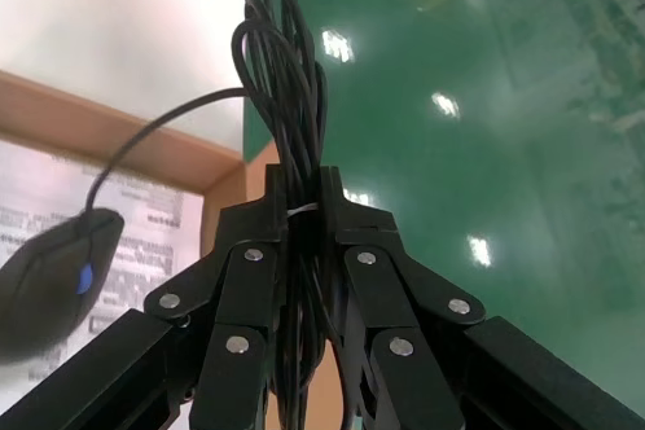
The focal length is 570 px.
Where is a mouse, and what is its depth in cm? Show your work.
Location: (35, 299)
Edge pixels: (14, 254), (84, 317)
Span in pixels = sqrt((84 - 14)**2 + (317 - 254)**2) = 94 px
Actual span ~ 5.0 cm
Depth = focal length * actual span / span in pixels = 570 * 5.0 / 94 = 30.3 cm
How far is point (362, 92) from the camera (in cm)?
197.5
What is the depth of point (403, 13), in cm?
237.9
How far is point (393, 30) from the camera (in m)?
2.271
